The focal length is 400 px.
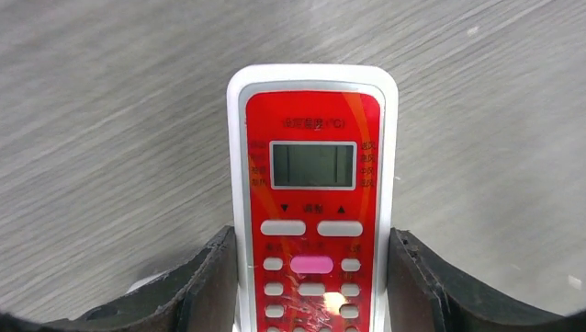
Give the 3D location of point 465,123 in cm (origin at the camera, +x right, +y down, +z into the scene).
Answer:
(10.2, -2.5, 22.7)

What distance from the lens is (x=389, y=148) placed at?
130mm

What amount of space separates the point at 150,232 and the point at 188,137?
2.21 inches

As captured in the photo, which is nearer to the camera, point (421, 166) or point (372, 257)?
point (372, 257)

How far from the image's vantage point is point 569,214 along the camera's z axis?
0.824 ft

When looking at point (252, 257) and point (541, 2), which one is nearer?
point (252, 257)

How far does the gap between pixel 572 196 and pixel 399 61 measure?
0.505ft

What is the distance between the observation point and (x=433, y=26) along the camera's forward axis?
0.213 m

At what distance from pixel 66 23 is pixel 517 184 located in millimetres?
263

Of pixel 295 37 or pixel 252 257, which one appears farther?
pixel 295 37

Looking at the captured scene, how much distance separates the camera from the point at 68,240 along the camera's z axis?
21.5 cm

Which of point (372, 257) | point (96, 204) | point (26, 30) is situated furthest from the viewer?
point (96, 204)

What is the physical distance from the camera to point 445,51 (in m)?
0.217

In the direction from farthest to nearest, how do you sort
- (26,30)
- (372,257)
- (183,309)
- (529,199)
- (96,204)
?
(529,199)
(96,204)
(26,30)
(372,257)
(183,309)

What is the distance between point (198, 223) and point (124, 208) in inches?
1.51

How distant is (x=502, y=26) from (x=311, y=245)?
176 millimetres

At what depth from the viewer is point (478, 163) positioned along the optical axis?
0.769 ft

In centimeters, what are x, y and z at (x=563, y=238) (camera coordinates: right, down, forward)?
(18.7, 5.0, 25.5)

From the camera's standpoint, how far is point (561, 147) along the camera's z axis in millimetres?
239

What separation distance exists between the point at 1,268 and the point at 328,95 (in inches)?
7.78

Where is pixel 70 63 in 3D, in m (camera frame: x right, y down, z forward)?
(-0.104, -0.047, 0.197)

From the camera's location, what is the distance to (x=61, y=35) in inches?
7.64

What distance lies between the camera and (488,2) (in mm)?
214
